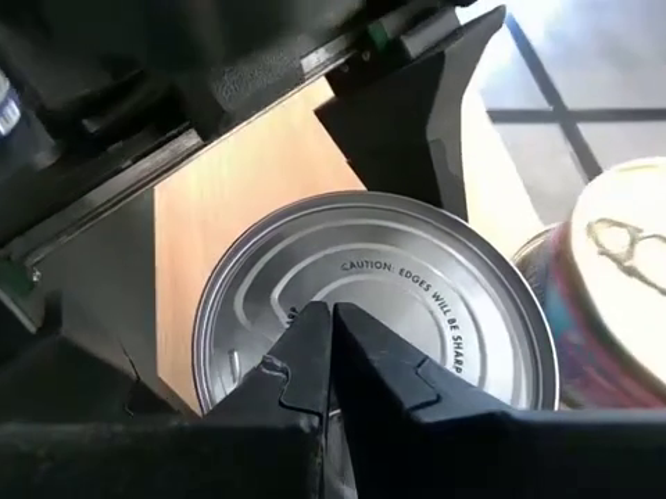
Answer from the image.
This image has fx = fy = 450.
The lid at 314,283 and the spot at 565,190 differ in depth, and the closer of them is the lid at 314,283.
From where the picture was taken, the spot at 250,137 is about 0.24 m away.
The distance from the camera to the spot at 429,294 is 0.12 m.
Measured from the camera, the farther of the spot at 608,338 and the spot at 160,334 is the spot at 160,334.
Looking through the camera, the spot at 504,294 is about 0.12 m away.
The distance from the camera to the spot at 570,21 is 2.17 m.
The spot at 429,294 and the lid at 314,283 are 0.03 m apart.
